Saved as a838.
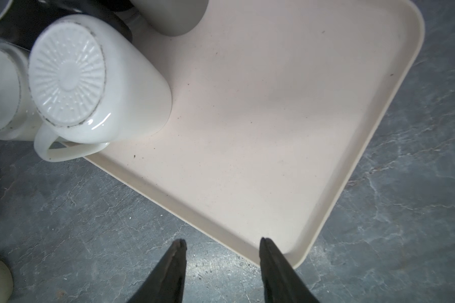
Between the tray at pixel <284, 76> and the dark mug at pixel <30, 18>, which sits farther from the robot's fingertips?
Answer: the dark mug
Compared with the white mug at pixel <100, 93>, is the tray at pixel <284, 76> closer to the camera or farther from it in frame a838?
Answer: farther
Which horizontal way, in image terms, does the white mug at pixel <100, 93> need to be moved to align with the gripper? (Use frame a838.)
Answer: right
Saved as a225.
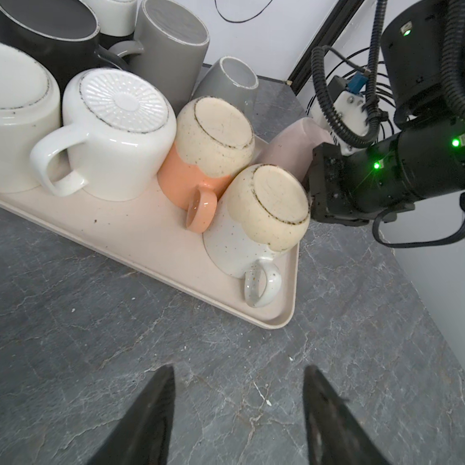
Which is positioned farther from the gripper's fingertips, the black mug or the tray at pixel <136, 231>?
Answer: the black mug
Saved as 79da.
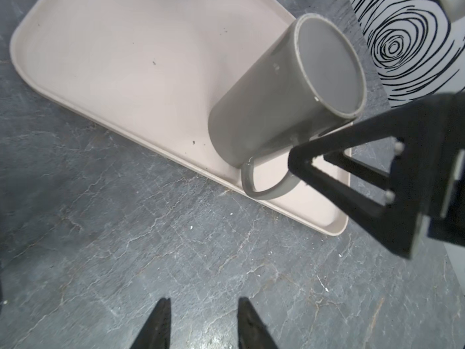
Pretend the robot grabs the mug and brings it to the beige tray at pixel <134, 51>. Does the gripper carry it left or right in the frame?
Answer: left
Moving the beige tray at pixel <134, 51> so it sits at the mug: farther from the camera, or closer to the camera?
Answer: closer
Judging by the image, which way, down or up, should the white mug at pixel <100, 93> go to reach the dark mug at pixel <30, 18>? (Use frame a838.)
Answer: up
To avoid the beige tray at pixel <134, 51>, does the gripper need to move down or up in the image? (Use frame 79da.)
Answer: down
